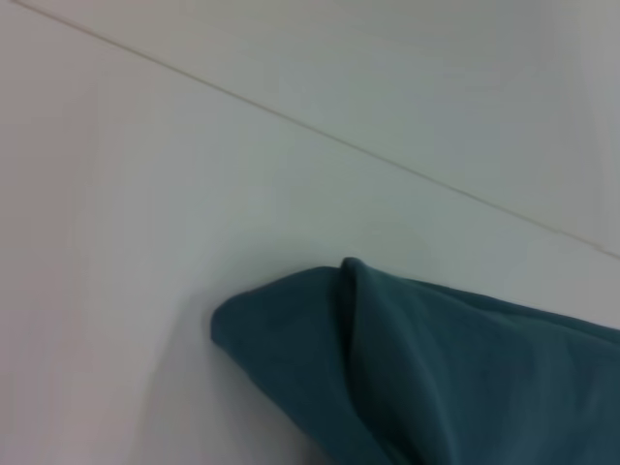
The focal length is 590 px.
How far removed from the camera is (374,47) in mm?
424

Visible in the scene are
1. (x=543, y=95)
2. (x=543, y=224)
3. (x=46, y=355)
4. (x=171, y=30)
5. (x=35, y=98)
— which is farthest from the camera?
(x=543, y=95)

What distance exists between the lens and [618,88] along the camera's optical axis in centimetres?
60.5

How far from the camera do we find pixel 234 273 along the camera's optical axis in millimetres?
268

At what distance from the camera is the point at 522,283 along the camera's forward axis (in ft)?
1.19

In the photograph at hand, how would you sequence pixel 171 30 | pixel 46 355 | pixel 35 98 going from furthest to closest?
pixel 171 30
pixel 35 98
pixel 46 355

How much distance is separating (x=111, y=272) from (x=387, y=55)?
10.79 inches

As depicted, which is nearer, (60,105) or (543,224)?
(60,105)

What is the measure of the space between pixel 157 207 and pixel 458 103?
0.26 meters

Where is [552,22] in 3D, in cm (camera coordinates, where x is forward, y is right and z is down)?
(61.3, 25.6, -22.0)

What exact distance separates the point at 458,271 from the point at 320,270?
99 millimetres

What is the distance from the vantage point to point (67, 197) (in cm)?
24.8

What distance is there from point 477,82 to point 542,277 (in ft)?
0.58

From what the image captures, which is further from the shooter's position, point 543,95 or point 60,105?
point 543,95

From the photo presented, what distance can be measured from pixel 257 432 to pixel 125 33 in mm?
215

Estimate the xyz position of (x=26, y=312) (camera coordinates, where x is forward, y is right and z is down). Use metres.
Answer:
(0.217, -0.101, 0.028)

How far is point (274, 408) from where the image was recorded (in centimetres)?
24.3

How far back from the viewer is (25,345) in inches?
8.30

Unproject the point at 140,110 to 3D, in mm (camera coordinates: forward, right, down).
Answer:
(292, -80, -62)

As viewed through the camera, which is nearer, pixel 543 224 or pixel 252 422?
pixel 252 422

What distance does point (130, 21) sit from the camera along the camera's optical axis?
320 mm

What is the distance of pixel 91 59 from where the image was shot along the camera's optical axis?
0.29 m

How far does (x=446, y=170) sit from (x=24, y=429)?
0.29 meters
